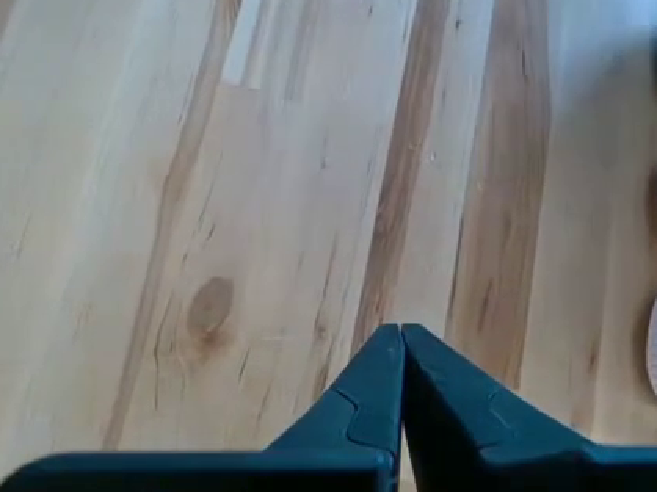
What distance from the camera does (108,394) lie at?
212mm

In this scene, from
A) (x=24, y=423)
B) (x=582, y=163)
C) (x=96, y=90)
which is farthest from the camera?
(x=582, y=163)

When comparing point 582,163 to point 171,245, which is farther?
point 582,163

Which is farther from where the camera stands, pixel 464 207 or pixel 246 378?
pixel 464 207

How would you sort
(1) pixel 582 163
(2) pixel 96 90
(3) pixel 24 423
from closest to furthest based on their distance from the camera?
(3) pixel 24 423 → (2) pixel 96 90 → (1) pixel 582 163

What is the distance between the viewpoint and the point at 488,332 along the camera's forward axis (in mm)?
247

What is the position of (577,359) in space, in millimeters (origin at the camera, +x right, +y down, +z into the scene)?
(129, 59, 252)

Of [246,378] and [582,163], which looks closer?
[246,378]

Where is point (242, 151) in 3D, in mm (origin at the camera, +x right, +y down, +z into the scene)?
(-40, -44, 242)

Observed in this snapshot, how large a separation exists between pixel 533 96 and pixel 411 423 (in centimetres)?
24.2

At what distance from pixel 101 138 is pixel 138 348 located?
3.71 inches

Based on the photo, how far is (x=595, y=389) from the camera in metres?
0.251

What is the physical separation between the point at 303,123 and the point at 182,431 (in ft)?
0.494

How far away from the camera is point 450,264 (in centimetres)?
25.0

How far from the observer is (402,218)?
0.250 metres

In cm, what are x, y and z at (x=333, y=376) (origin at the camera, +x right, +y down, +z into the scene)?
(0.3, 6.0, 22.9)

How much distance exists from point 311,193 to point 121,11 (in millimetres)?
122

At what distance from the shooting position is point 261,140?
244 mm

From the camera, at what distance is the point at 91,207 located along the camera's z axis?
22.5cm

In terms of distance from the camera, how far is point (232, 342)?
0.737 feet

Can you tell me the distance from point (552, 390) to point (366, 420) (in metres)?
0.218

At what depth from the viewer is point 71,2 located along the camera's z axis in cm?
24.0

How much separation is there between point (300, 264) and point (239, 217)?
0.035 meters
